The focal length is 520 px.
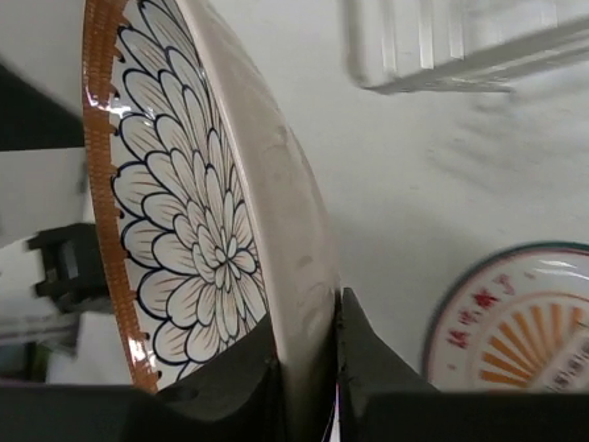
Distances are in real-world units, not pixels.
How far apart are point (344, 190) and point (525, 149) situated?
152 mm

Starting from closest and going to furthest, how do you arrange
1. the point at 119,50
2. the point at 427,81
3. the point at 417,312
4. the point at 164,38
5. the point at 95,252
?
the point at 164,38 → the point at 119,50 → the point at 427,81 → the point at 417,312 → the point at 95,252

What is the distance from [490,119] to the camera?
31.9 centimetres

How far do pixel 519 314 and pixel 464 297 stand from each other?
3.9cm

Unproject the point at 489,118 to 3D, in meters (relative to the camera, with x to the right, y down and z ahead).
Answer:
(0.124, -0.065, 0.319)

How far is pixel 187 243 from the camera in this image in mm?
244

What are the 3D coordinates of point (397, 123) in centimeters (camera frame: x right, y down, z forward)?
(7.6, -7.1, 37.6)

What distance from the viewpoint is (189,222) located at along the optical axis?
24.0 centimetres

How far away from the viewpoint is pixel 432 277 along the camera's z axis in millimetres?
349

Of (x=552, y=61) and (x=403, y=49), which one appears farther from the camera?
(x=403, y=49)

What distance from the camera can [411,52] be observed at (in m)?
0.368

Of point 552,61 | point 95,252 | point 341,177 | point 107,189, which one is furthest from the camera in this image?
point 95,252

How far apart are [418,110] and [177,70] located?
0.211 m

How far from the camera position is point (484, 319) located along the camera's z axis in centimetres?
31.1

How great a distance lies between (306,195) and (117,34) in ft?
0.427

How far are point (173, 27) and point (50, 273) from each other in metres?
0.384

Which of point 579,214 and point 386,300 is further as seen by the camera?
point 386,300

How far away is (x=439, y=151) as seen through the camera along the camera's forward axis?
13.68 inches

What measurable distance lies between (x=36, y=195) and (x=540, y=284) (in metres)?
0.769

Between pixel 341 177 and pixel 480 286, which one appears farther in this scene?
pixel 341 177

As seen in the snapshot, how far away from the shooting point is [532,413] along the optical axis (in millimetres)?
31

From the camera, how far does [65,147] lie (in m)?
0.282

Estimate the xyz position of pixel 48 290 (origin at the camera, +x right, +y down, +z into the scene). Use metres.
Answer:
(-0.226, 0.065, 0.492)
